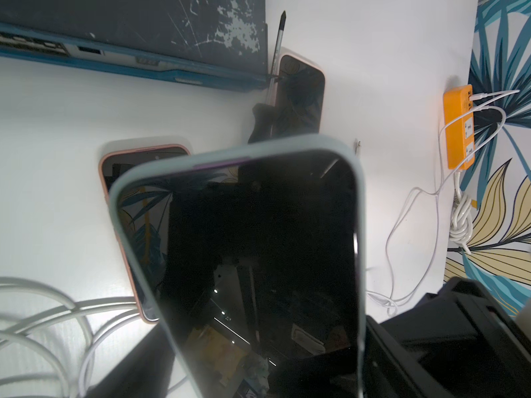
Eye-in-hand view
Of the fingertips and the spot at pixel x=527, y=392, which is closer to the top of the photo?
The fingertips

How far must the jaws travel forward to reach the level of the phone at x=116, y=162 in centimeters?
11.8 cm

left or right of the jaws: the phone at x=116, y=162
Left

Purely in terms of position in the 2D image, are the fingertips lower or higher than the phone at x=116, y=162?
Lower

